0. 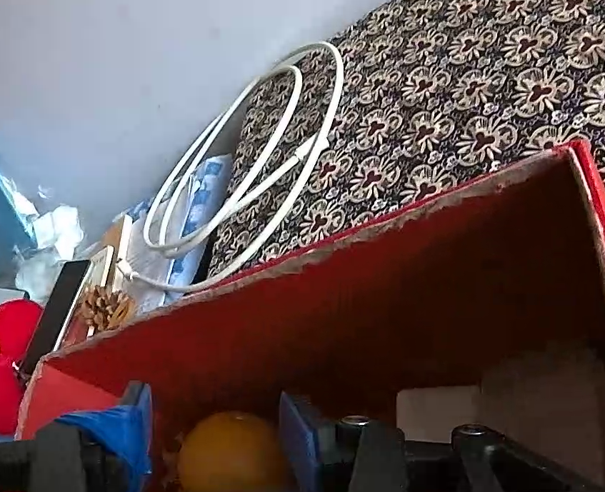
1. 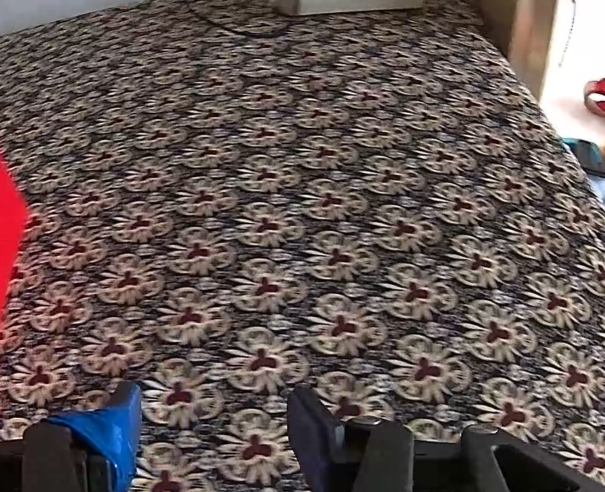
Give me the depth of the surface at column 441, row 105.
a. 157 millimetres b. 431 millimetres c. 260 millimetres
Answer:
b
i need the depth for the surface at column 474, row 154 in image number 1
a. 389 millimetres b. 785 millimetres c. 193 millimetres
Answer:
a
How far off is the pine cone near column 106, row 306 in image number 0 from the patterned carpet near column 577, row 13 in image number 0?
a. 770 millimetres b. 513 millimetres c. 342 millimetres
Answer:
b
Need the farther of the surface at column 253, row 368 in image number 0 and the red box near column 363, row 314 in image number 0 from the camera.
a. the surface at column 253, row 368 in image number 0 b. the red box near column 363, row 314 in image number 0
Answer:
a
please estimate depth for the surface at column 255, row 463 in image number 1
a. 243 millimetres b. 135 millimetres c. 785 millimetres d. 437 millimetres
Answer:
a
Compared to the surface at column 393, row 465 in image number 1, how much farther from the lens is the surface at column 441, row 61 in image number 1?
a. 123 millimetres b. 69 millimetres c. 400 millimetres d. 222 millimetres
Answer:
c
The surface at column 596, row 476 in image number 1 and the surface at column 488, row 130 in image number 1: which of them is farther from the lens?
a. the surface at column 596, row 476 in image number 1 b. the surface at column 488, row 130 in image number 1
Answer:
b
